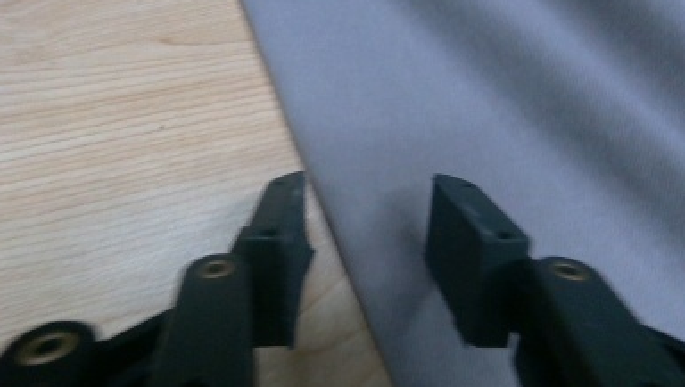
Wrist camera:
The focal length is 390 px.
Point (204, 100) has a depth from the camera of 13.2 cm.
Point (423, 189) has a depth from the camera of 12.1 cm.
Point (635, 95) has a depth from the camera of 14.4 cm.
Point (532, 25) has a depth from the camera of 15.8 cm.
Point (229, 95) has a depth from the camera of 13.4 cm.
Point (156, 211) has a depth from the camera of 11.3 cm.
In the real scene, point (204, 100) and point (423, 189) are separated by 8.0 cm, point to point.
